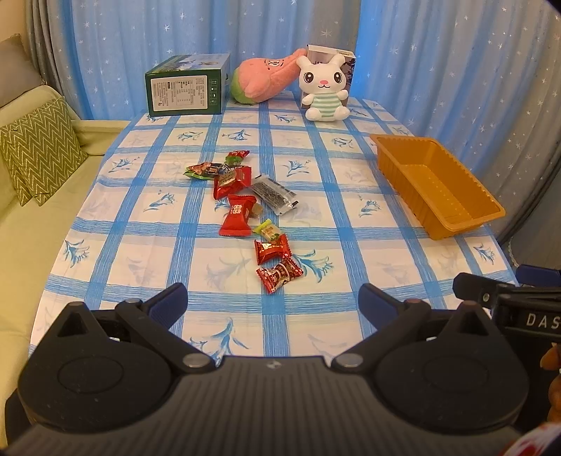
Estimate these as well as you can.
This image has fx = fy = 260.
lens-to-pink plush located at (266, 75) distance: 64.1 centimetres
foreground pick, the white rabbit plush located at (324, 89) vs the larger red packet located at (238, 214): The larger red packet
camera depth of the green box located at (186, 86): 57.6 centimetres
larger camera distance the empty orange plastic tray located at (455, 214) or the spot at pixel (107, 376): The empty orange plastic tray located at (455, 214)
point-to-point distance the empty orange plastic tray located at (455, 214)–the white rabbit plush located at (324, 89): 43.0 centimetres
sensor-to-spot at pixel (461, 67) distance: 63.0 centimetres
